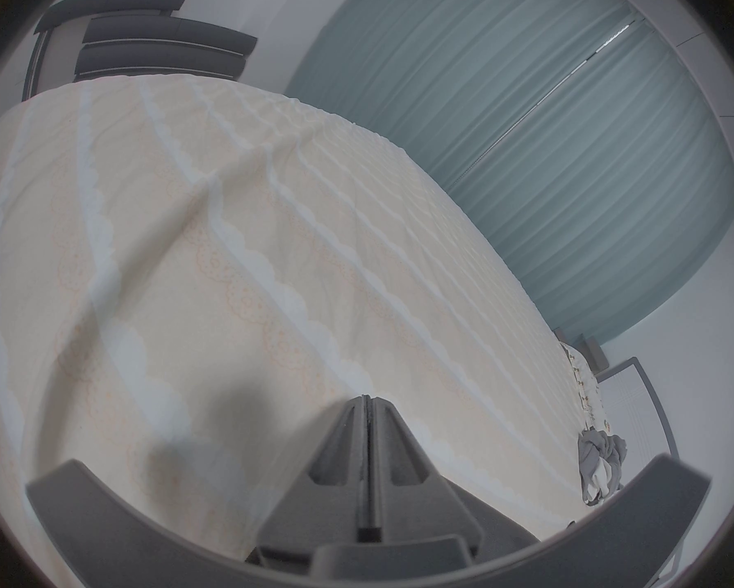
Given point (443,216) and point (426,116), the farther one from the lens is point (426,116).
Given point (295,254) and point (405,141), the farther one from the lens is point (405,141).
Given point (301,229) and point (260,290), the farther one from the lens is point (301,229).
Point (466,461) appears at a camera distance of 12.6 cm.
